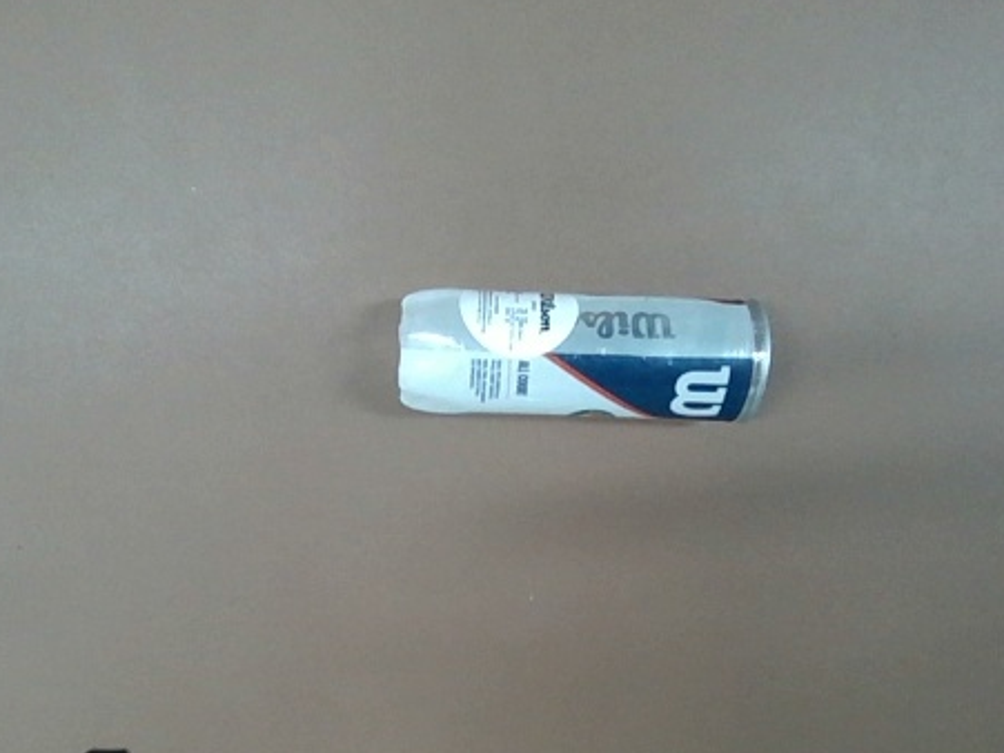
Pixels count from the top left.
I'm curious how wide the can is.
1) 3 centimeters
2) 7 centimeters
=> 2) 7 centimeters
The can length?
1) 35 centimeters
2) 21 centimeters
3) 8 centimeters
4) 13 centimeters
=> 2) 21 centimeters
